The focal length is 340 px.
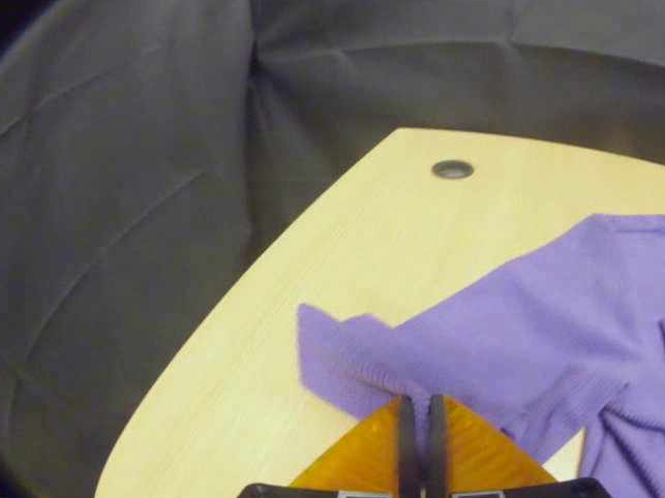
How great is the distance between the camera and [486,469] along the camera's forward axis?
70mm

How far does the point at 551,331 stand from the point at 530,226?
14.8 cm

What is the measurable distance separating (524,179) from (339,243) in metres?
0.259

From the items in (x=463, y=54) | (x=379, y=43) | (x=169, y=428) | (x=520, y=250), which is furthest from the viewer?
(x=379, y=43)

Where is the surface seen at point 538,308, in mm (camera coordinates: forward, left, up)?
(203, -148, -50)

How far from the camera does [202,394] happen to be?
0.232 metres

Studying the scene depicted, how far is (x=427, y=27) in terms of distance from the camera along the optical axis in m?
0.462

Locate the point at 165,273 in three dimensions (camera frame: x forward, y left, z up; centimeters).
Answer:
(73.2, 41.1, -5.9)

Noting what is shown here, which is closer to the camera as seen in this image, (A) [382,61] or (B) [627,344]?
(B) [627,344]

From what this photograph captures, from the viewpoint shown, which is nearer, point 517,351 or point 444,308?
point 517,351

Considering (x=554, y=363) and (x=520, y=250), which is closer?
(x=554, y=363)

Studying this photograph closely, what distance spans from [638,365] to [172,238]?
85.3 cm

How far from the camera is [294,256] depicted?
350mm

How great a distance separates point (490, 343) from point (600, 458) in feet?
0.395

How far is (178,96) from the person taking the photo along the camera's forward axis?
2.149ft

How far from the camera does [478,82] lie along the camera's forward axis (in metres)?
0.470

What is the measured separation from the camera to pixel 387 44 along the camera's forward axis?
53.2 cm

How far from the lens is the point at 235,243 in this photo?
0.915 meters

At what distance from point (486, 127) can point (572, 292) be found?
438mm

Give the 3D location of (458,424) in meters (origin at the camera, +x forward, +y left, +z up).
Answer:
(0.103, -0.044, -0.077)

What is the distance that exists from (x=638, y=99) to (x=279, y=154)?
0.868m

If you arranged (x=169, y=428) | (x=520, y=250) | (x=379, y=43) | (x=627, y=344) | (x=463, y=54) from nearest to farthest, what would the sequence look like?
(x=627, y=344), (x=169, y=428), (x=520, y=250), (x=463, y=54), (x=379, y=43)

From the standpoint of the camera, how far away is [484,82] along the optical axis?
46.3cm
